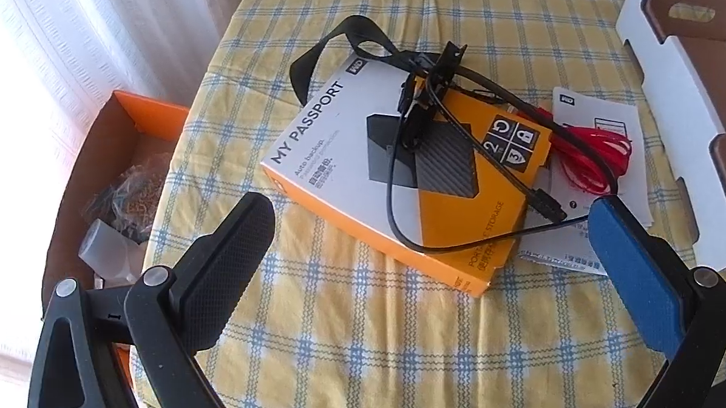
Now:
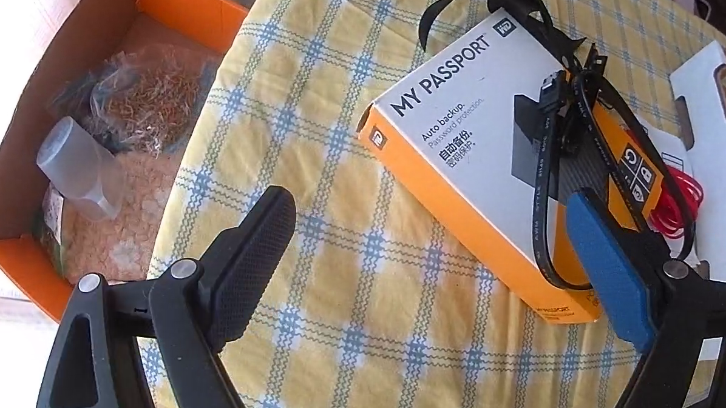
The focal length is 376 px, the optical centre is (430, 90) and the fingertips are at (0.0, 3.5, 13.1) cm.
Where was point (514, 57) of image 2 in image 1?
[367, 87]
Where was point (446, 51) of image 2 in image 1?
[309, 104]
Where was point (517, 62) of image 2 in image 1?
[371, 90]
